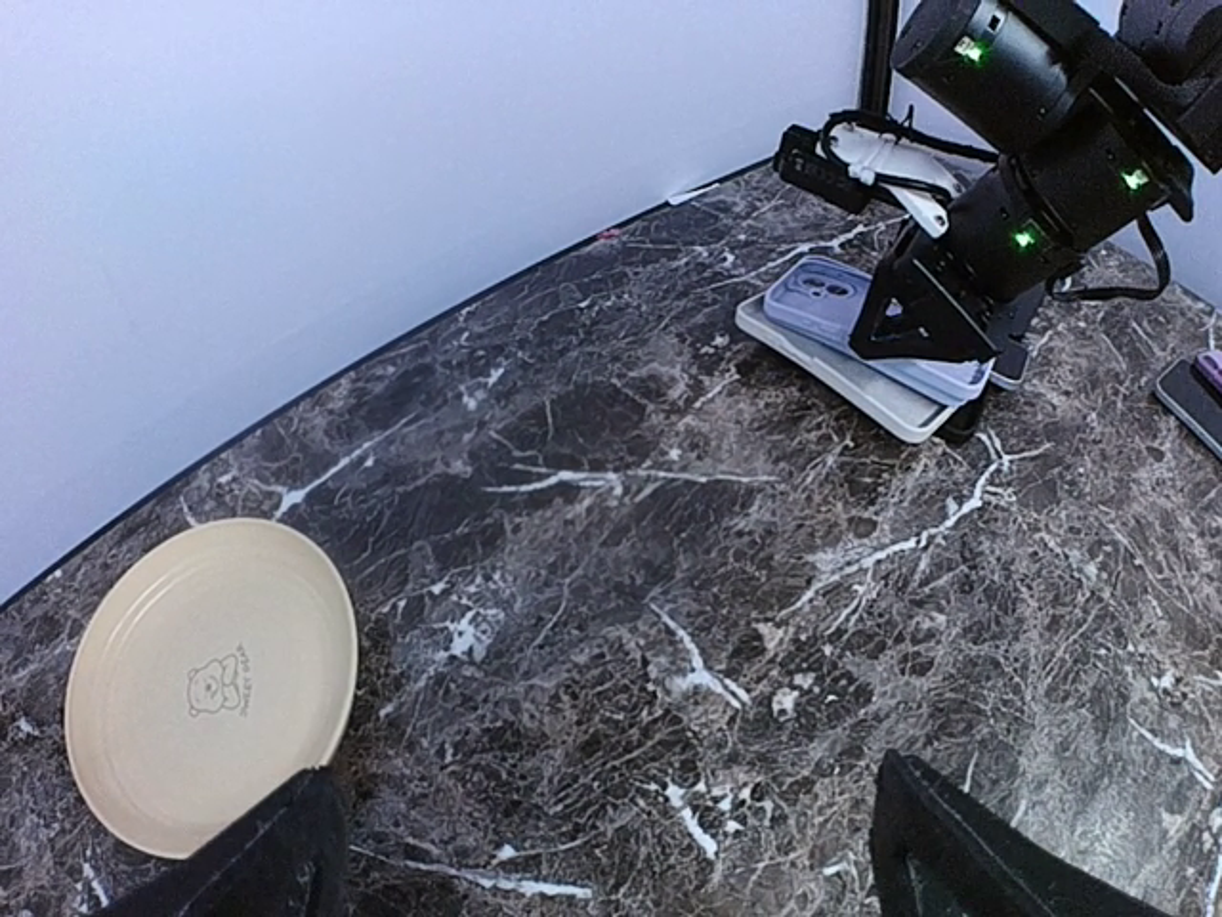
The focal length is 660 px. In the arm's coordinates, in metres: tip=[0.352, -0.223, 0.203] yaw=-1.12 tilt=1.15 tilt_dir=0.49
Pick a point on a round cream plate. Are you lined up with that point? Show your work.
Round cream plate: pixel (214, 667)
Spot straight below the gripper: (647, 892)
Offset right in the picture ≈ -0.234 m
Offset up in the picture ≈ 0.102 m
Picture right, in the arm's axes = (cos(yaw), sin(yaw)) = (cos(-1.12), sin(-1.12)) = (0.436, -0.900)
Picture up, in the arm's axes = (-sin(yaw), cos(yaw)) = (0.900, 0.436)
Move = offset right × picture right + offset up × picture up = -0.234 × (0.436, -0.900) + 0.102 × (0.900, 0.436) = (-0.010, 0.255) m
New position = tip + move = (0.352, -0.223) + (-0.010, 0.255) = (0.342, 0.032) m
Length of the move = √((-0.010)² + 0.255²) = 0.255 m
Lined up (within 0.02 m)? 0.255 ≥ 0.02, so no
